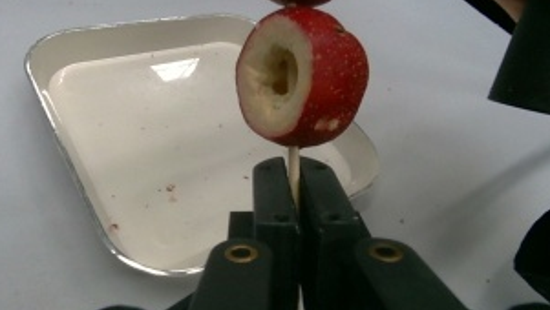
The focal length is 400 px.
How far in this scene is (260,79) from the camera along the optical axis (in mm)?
87

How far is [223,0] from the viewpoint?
0.31 m

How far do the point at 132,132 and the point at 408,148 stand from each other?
0.571ft

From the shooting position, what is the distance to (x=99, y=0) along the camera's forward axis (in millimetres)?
260

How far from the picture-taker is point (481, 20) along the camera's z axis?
453mm

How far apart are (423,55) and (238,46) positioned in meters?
0.18

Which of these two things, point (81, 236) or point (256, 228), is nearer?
point (256, 228)

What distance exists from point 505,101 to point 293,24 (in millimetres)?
91

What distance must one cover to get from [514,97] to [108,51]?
0.20 metres

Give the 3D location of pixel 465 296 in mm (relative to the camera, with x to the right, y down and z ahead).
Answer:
(96, 72, 203)

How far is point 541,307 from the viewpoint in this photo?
2.40 inches

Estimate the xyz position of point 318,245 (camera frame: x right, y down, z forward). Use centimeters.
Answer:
(0.8, 1.7, 7.5)

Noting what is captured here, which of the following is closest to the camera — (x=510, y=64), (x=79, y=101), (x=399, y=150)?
(x=510, y=64)

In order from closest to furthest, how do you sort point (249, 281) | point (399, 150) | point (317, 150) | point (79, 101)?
1. point (249, 281)
2. point (79, 101)
3. point (317, 150)
4. point (399, 150)

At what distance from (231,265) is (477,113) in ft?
1.02

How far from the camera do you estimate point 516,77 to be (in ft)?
0.43

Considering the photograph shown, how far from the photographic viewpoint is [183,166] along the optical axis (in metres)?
0.19

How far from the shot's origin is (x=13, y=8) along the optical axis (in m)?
0.23

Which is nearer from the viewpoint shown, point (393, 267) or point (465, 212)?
point (393, 267)

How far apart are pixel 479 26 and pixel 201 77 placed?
13.51 inches

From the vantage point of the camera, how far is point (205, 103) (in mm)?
227

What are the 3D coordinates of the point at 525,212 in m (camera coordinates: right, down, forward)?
(0.160, 0.037, 0.263)

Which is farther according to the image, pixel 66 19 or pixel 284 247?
pixel 66 19
